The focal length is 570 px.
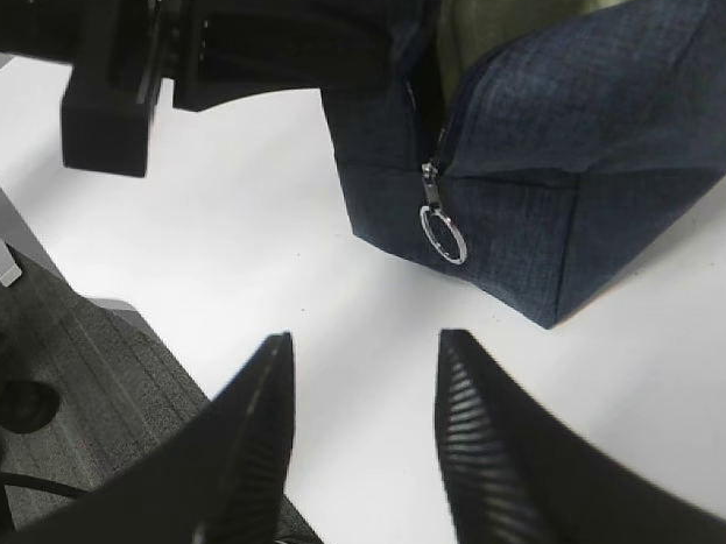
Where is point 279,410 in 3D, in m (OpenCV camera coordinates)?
(-0.015, 0.024, 0.102)

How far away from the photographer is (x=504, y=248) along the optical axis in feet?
0.83

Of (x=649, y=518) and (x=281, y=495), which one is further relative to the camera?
(x=281, y=495)

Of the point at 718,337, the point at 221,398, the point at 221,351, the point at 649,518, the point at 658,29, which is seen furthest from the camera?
the point at 221,351

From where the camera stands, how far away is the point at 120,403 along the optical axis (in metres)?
1.36

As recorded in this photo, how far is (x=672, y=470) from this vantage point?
0.24 metres

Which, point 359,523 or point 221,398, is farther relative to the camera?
point 359,523

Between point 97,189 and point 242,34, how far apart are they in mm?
360

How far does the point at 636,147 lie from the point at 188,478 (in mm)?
162

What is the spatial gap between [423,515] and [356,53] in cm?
19.9

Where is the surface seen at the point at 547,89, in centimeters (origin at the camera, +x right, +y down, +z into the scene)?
(5.1, -5.0, 15.6)

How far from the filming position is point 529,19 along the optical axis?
25.5cm

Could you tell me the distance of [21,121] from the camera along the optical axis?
59.6 centimetres

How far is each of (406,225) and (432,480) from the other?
0.393 ft

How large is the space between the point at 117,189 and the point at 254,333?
214mm

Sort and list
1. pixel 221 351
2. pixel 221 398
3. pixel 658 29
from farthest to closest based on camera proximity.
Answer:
pixel 221 351
pixel 658 29
pixel 221 398

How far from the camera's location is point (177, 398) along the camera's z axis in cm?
131.8

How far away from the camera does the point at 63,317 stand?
5.197 feet

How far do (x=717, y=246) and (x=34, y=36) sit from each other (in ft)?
0.97

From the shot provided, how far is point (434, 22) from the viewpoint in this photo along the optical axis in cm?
19.4

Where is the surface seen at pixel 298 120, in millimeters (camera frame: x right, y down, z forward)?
(-50, -117, 440)

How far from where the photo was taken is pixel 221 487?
69mm

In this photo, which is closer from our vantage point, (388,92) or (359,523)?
(388,92)
